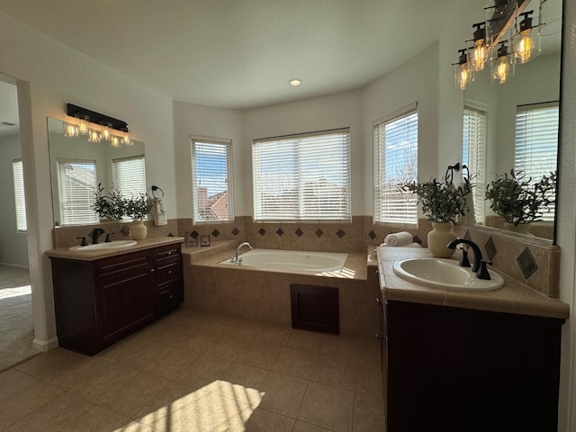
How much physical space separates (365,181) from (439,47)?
5.03 ft

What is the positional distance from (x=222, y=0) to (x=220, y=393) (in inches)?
111

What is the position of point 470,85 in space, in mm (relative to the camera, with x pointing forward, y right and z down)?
(1568, 1243, -887)

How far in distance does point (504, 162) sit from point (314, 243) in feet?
8.02

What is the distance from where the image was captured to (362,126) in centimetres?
316

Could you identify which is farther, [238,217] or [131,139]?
[238,217]

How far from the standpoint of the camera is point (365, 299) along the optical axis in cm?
219

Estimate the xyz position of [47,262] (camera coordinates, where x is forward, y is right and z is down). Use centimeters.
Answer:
(204, -214, 41)

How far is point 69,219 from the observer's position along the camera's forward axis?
2211mm

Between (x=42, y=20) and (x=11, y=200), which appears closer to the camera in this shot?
(x=42, y=20)

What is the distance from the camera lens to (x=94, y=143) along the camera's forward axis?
96.0 inches

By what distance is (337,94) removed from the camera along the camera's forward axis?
10.6 ft

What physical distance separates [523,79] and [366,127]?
2050mm

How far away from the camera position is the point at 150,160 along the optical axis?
302 centimetres

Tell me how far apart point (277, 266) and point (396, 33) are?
9.87ft

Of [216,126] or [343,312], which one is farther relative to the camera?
[216,126]

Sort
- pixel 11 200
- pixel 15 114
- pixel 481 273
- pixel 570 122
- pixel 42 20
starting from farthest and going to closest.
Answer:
1. pixel 11 200
2. pixel 15 114
3. pixel 42 20
4. pixel 481 273
5. pixel 570 122

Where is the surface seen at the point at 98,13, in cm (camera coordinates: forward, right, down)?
(179, -147, -158)

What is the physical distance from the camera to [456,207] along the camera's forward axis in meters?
1.66

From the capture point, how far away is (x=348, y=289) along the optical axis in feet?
7.31

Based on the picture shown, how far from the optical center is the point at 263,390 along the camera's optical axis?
5.25 ft

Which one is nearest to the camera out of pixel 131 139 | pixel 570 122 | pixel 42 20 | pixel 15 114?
pixel 570 122

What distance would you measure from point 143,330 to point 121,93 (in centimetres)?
266
